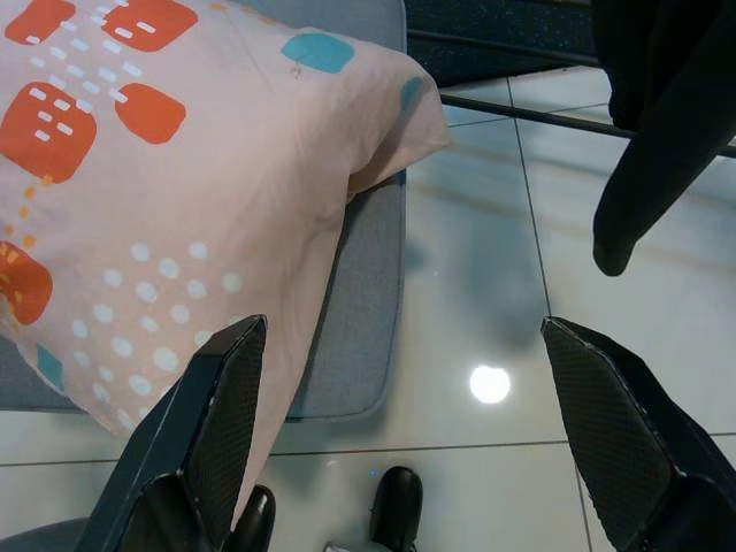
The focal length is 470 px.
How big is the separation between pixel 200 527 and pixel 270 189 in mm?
297

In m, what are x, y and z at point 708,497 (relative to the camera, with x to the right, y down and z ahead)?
(0.046, 0.031, 0.064)

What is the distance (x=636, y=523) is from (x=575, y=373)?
0.031 metres

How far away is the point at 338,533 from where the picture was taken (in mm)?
752

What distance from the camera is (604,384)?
8.5cm

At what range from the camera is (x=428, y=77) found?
465 millimetres

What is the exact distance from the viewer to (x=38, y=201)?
1.133ft

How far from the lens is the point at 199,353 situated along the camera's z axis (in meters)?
0.089

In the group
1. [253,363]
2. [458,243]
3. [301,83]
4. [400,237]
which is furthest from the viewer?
[458,243]

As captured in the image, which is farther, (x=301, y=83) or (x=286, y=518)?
(x=286, y=518)

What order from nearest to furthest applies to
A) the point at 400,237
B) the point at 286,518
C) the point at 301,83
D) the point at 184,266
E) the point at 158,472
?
the point at 158,472, the point at 184,266, the point at 301,83, the point at 400,237, the point at 286,518

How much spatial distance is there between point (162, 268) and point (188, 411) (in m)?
0.272

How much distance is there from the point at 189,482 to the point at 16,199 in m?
0.381

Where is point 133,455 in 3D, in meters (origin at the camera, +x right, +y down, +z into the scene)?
(-0.035, 0.028, 0.068)

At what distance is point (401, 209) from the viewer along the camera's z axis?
53.2 cm

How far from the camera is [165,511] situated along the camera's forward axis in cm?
6.7

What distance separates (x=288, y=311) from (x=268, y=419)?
0.084 meters

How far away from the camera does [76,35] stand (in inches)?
15.09

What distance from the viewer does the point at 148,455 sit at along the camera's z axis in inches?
2.68

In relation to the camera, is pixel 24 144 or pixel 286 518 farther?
pixel 286 518

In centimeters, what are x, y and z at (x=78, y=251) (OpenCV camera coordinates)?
(-20.8, -1.3, 33.0)

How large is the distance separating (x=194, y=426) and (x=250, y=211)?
0.926ft

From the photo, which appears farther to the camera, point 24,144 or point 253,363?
point 24,144
